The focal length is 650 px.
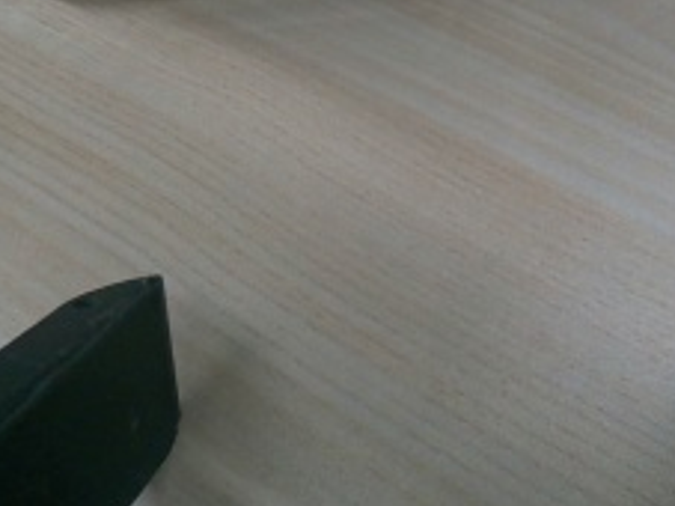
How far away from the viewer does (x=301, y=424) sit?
9.7cm

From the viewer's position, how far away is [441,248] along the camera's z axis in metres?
0.108

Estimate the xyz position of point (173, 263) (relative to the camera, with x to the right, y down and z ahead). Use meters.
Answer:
(-0.027, 0.002, 0.113)

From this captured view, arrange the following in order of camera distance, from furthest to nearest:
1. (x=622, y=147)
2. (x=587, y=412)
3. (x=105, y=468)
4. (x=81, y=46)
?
(x=81, y=46), (x=622, y=147), (x=587, y=412), (x=105, y=468)

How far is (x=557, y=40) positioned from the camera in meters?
0.126

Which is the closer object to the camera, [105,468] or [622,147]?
[105,468]

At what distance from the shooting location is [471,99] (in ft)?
0.398

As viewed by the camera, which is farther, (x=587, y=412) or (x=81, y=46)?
(x=81, y=46)

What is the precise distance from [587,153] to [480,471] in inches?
2.36

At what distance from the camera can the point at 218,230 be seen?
4.51 inches

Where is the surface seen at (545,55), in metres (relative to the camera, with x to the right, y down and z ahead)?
(0.042, -0.040, 0.125)

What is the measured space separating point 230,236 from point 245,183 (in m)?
0.011

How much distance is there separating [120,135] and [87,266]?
0.027 m

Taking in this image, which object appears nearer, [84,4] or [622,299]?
[622,299]

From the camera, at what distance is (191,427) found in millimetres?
99

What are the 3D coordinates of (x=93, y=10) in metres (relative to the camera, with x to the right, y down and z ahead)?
(-0.050, -0.051, 0.143)

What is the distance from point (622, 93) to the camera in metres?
0.118

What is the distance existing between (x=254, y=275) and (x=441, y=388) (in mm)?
36

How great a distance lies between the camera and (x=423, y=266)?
0.350ft

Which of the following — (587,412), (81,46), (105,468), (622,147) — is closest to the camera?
(105,468)

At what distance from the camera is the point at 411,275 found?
106mm

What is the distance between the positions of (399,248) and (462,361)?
0.022 m

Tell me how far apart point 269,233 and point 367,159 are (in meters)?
0.022
